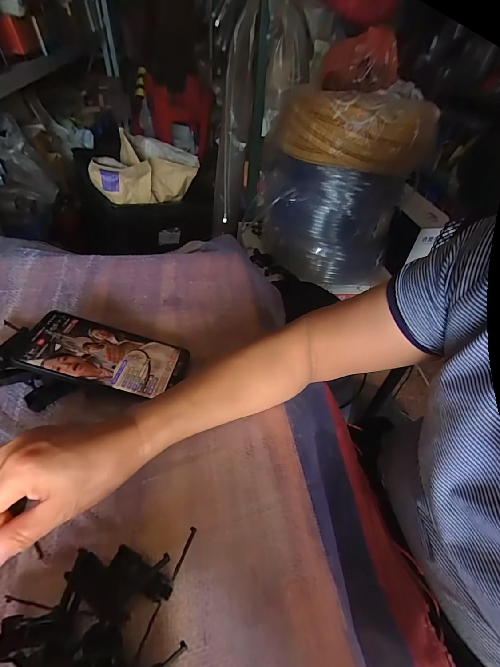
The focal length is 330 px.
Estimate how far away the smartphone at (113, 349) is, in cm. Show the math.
Edges: (30, 335), (180, 379)
Actual span across the view ≈ 16.8 cm
Apparent span = √((180 - 30)² + (379 - 335)²) = 156 px
Distance = focal length · actual span / apparent span = 330 · 16.8 / 156 = 35.5 cm
